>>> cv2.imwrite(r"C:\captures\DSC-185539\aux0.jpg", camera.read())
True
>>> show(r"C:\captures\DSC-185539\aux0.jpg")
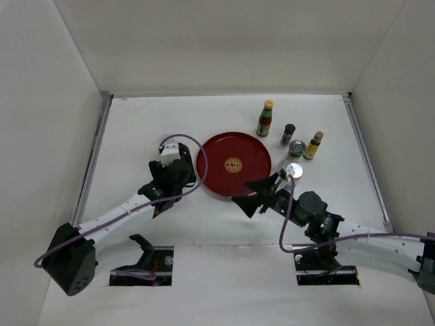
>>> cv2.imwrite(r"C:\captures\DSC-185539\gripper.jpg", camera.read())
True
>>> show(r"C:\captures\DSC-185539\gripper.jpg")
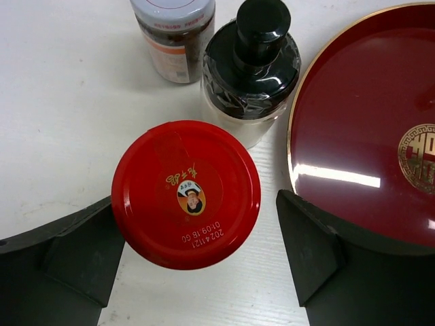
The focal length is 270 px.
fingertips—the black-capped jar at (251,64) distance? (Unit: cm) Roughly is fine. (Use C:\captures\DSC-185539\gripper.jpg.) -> 8 cm
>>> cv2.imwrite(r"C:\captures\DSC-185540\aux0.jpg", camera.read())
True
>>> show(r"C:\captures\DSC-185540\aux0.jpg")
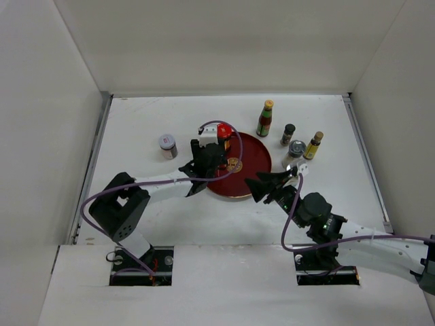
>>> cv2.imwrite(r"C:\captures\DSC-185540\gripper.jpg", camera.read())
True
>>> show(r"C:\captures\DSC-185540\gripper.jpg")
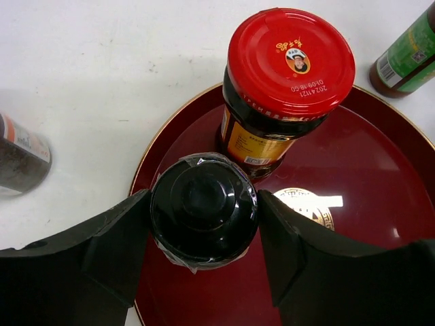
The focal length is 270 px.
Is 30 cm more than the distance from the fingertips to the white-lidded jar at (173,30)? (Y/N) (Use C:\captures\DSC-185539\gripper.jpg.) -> Y
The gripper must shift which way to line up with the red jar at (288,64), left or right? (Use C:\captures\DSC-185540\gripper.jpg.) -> right
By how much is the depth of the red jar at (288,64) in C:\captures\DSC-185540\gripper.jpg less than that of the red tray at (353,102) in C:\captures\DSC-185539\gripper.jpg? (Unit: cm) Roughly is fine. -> 13 cm
